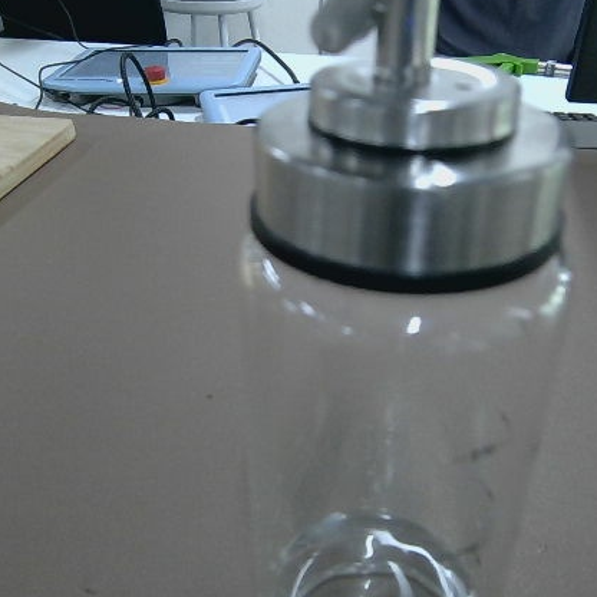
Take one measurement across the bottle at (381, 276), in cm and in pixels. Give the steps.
Actual size ≈ 18.3 cm
Edge pixels: (241, 275), (568, 279)
Apparent size = sqrt((568 - 241)^2 + (279 - 275)^2) = 327 px
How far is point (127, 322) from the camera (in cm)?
33.7
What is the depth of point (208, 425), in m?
0.276
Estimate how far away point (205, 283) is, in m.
0.368
